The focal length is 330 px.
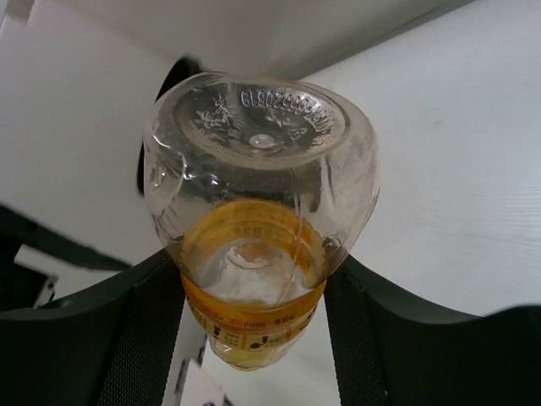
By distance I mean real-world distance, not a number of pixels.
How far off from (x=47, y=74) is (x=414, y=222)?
74.4cm

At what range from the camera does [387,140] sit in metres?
0.504

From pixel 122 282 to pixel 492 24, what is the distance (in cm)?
51.7

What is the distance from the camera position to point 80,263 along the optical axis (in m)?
0.283

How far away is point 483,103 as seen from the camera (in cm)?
39.6

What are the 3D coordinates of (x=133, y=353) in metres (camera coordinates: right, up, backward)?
(-0.037, -0.039, -0.089)

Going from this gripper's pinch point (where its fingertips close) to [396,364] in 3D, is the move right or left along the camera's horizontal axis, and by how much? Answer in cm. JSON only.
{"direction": "right", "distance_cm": 3.0}

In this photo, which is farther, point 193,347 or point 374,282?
point 193,347

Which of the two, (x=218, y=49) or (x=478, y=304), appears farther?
(x=218, y=49)

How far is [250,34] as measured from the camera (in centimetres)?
69.7

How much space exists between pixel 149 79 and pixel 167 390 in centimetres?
78.0

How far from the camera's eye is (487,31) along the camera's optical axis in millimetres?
415

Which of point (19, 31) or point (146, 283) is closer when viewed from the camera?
point (146, 283)

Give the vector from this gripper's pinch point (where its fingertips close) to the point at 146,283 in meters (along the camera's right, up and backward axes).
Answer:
(-0.030, -0.006, 0.052)

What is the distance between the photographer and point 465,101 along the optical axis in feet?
1.363

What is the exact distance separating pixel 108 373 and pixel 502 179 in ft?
1.354

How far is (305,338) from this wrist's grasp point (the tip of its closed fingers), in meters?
0.443

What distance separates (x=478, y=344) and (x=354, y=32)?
675 mm

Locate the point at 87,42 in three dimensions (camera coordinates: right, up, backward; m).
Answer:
(-0.393, 0.354, -0.701)

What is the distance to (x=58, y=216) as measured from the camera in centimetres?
69.4

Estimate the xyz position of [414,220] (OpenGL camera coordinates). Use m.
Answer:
(0.190, -0.016, -0.434)

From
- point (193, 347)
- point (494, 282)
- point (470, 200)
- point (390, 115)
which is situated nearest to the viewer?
point (494, 282)

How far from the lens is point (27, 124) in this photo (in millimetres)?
655

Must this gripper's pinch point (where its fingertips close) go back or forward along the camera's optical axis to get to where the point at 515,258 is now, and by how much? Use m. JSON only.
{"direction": "forward", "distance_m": 0.182}

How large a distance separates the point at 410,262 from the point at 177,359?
0.691 m

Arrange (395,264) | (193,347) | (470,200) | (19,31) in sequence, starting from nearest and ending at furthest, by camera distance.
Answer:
(470,200)
(395,264)
(19,31)
(193,347)

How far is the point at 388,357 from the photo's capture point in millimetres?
65
